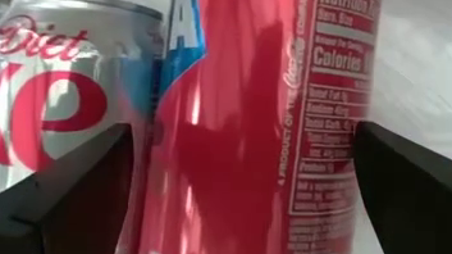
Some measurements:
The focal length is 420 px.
If a spotlight sweeping sideways lit the red can at (x=268, y=100) first and then the silver can at (x=62, y=100), which way was it moving, left or right?
A) right
B) left
B) left
With col = int(2 * x / width), which index would the silver can at (x=62, y=100) get, column 0 or column 1?
A) column 1
B) column 0
B) column 0
